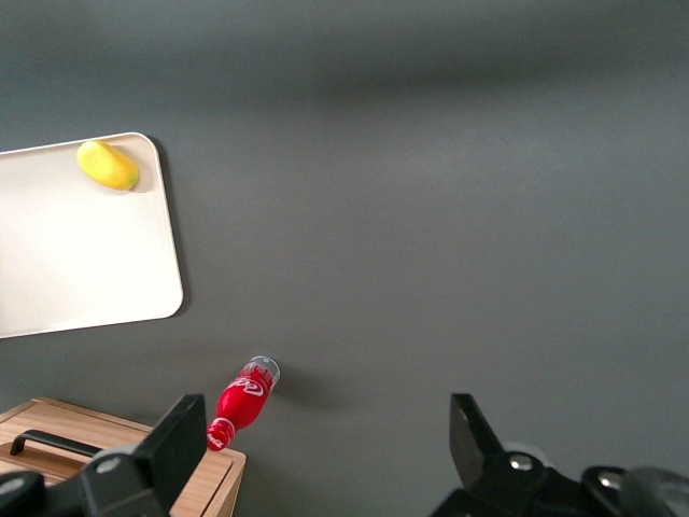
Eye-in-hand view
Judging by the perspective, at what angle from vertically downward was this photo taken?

about 7 deg

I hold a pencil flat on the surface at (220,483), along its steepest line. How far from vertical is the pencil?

about 0 deg

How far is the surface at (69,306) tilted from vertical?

about 90 deg

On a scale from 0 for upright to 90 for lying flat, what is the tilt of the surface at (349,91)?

about 90 deg

